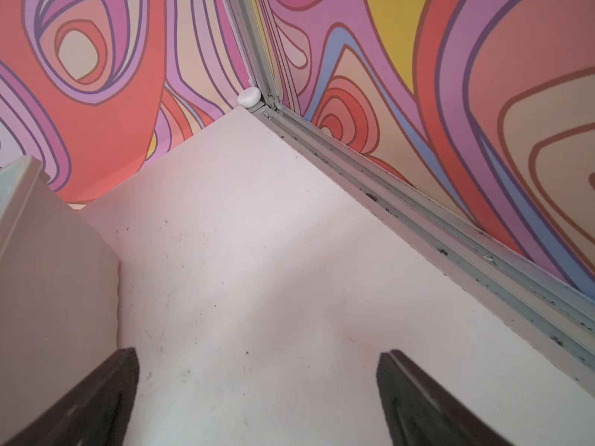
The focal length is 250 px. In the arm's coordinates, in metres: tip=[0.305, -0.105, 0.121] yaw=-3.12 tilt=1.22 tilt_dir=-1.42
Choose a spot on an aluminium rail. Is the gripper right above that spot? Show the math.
Aluminium rail: pixel (459, 231)
Spot straight below the gripper: (314, 410)
Error right in the image ~ 0.155 m
Error up in the image ~ 0.134 m
Image right, in the arm's axes = (cos(yaw), sin(yaw)) = (cos(-3.12), sin(-3.12)) = (-1.000, -0.022)
Image up, in the arm's axes = (-sin(yaw), cos(yaw)) = (0.022, -1.000)
Move = error right * image right + error up * image up = 0.155 * (-1.000, -0.022) + 0.134 * (0.022, -1.000) = (-0.152, -0.137) m
Goal = tip + move = (0.305, -0.105) + (-0.152, -0.137) = (0.153, -0.242) m
Length of the move = sqrt((-0.152)**2 + (-0.137)**2) = 0.205 m
Lined up (within 0.02 m)? 0.205 >= 0.02, so no
